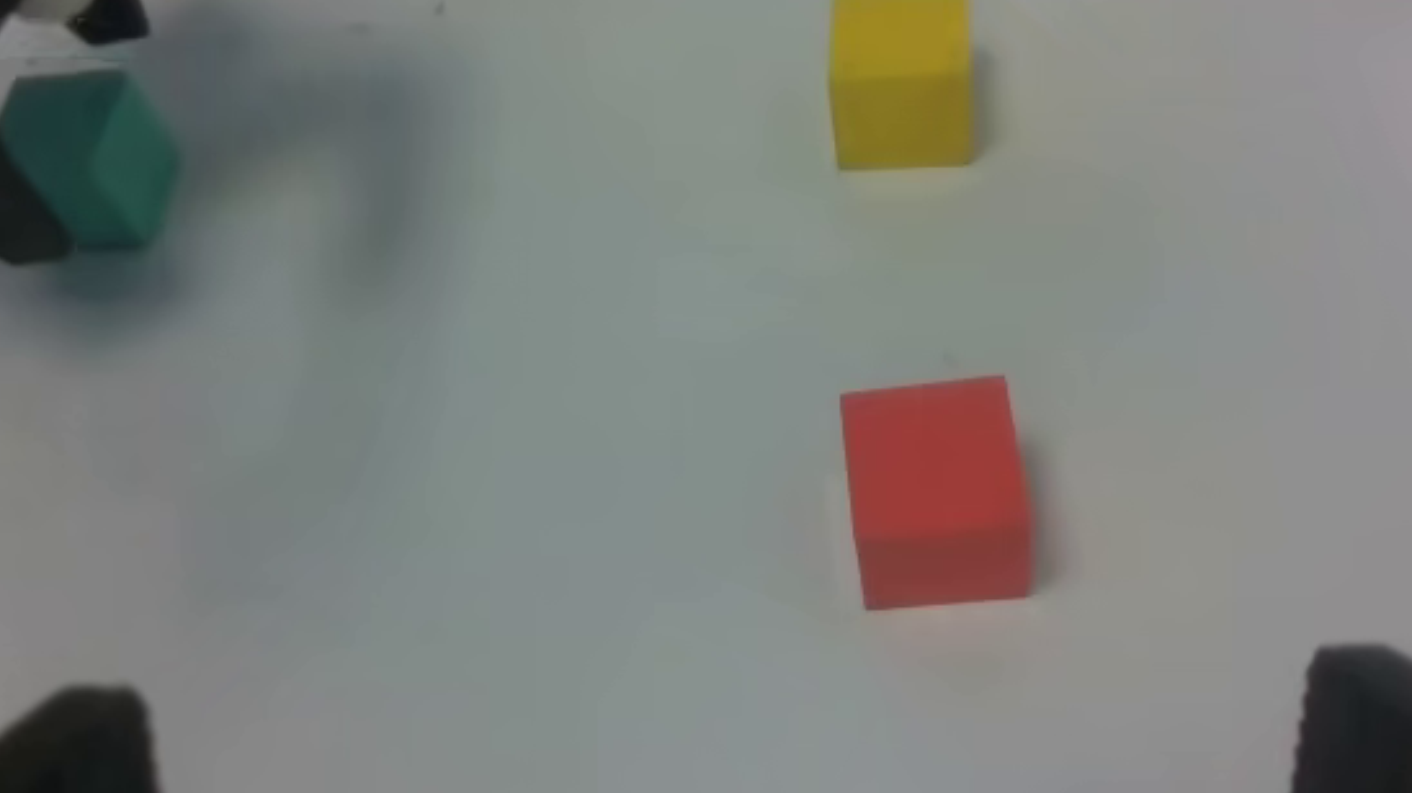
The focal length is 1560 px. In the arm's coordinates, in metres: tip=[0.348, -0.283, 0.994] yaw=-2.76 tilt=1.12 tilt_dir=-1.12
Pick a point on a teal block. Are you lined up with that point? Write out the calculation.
Teal block: pixel (83, 135)
Where the gripper would land, going straight down: below the picture
Offset right in the picture ~ -0.195 m
Offset up in the picture ~ 0.315 m
Picture right, in the arm's axes = (cos(yaw), sin(yaw)) = (cos(-2.76), sin(-2.76)) = (-0.928, -0.372)
Picture up, in the arm's axes = (-sin(yaw), cos(yaw)) = (0.372, -0.928)
Move = offset right * picture right + offset up * picture up = -0.195 * (-0.928, -0.372) + 0.315 * (0.372, -0.928) = (0.298, -0.220) m
Goal = tip + move = (0.348, -0.283) + (0.298, -0.220) = (0.646, -0.503) m
Length of the move = sqrt(0.298**2 + (-0.220)**2) = 0.370 m
Lined up (within 0.02 m)? 0.370 >= 0.02, so no
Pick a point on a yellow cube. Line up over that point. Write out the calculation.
Yellow cube: pixel (903, 63)
Where the gripper would land, going straight down: below the picture
Offset right in the picture ~ 0.053 m
Offset up in the picture ~ 0.296 m
Picture right, in the arm's axes = (cos(yaw), sin(yaw)) = (cos(-2.76), sin(-2.76)) = (-0.928, -0.372)
Picture up, in the arm's axes = (-sin(yaw), cos(yaw)) = (0.372, -0.928)
Move = offset right * picture right + offset up * picture up = 0.053 * (-0.928, -0.372) + 0.296 * (0.372, -0.928) = (0.061, -0.294) m
Goal = tip + move = (0.348, -0.283) + (0.061, -0.294) = (0.409, -0.577) m
Length of the move = sqrt(0.061**2 + (-0.294)**2) = 0.300 m
Lined up before the move (within 0.02 m)? 0.300 >= 0.02, so no
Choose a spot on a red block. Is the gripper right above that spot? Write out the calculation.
Red block: pixel (939, 477)
Where the gripper would land, going straight down: below the picture
Offset right in the picture ~ 0.046 m
Offset up in the picture ~ 0.160 m
Picture right, in the arm's axes = (cos(yaw), sin(yaw)) = (cos(-2.76), sin(-2.76)) = (-0.928, -0.372)
Picture up, in the arm's axes = (-sin(yaw), cos(yaw)) = (0.372, -0.928)
Move = offset right * picture right + offset up * picture up = 0.046 * (-0.928, -0.372) + 0.160 * (0.372, -0.928) = (0.017, -0.166) m
Goal = tip + move = (0.348, -0.283) + (0.017, -0.166) = (0.365, -0.449) m
Length of the move = sqrt(0.017**2 + (-0.166)**2) = 0.167 m
Lined up (within 0.02 m)? 0.167 >= 0.02, so no
